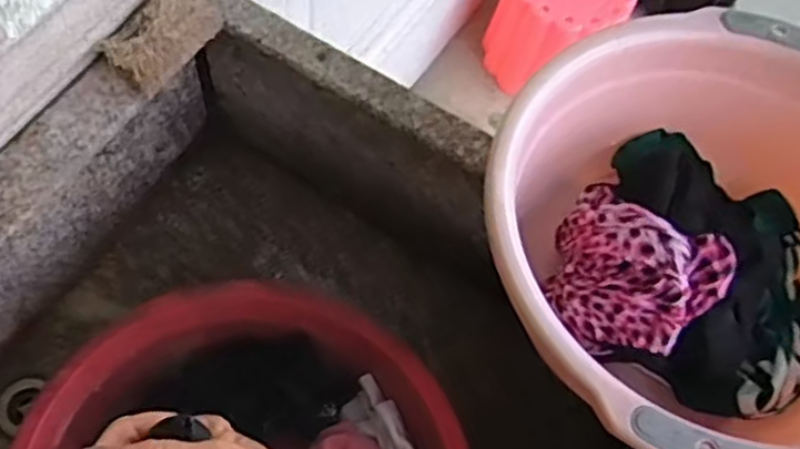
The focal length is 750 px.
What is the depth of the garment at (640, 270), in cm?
51.5
